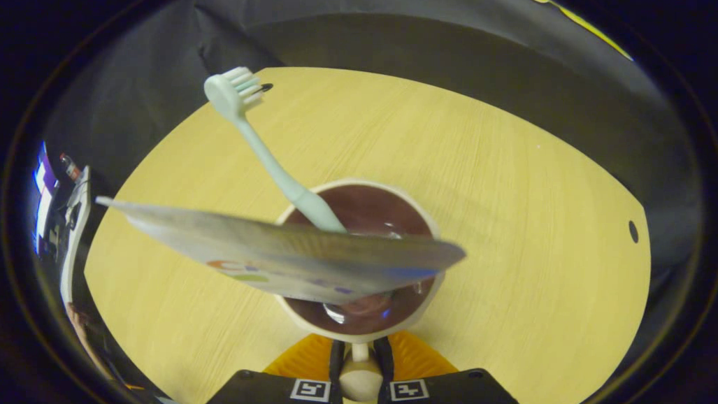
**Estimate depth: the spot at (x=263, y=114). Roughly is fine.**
37 cm

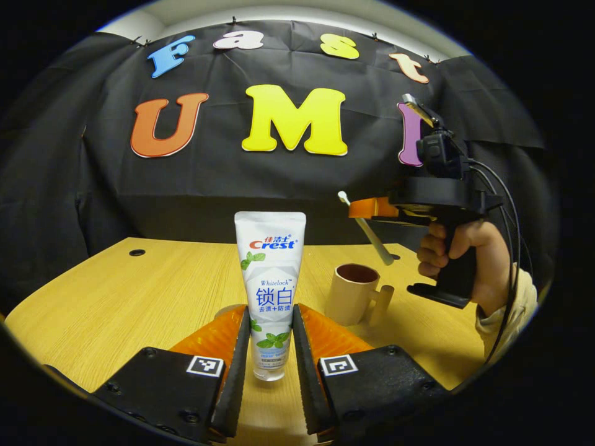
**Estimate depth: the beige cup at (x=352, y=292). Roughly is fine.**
26 cm

